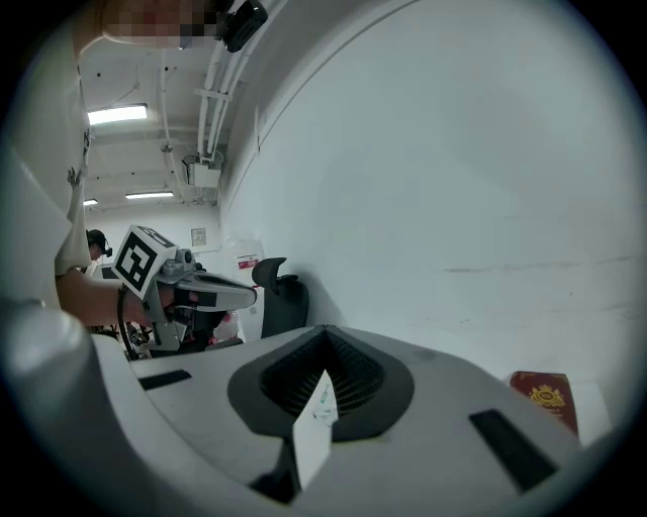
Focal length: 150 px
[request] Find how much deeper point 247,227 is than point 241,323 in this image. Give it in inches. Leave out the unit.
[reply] 23.6
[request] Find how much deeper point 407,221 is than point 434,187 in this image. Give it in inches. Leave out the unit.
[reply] 2.7
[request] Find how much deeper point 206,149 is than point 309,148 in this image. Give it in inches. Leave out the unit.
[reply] 47.6
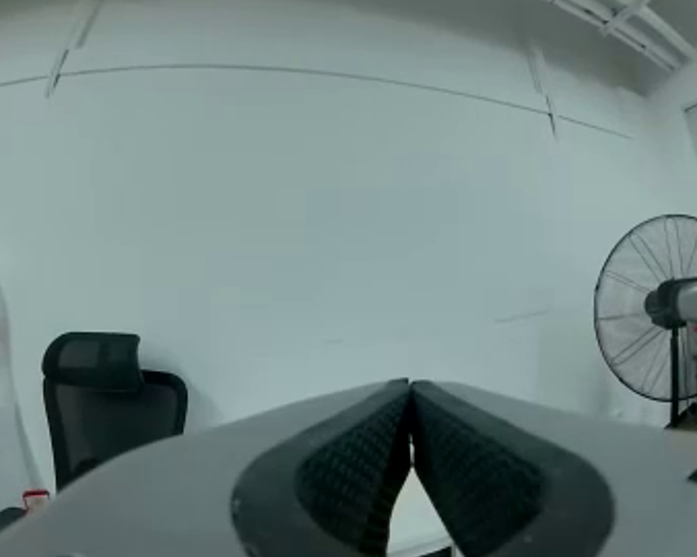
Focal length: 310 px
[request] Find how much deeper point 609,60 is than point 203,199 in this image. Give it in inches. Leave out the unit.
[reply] 16.3
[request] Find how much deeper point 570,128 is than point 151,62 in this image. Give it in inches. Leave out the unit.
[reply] 10.7
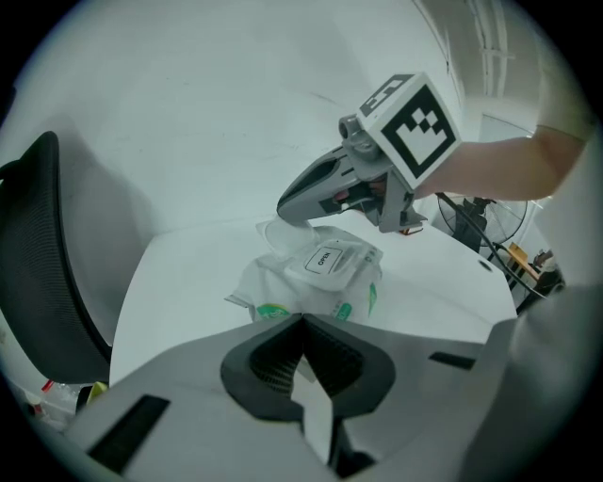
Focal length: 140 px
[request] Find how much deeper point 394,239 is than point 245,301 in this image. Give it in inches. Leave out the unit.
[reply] 8.2
